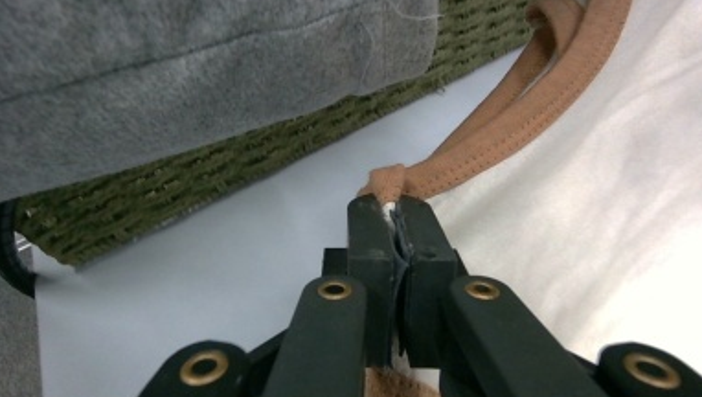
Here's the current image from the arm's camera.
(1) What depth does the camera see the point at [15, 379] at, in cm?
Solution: 87.8 cm
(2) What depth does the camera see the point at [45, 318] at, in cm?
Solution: 19.7 cm
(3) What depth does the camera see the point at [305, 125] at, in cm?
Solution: 23.1 cm
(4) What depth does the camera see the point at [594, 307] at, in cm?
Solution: 16.3 cm
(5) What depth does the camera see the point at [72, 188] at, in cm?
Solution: 18.7 cm
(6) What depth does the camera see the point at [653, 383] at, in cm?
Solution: 5.2 cm
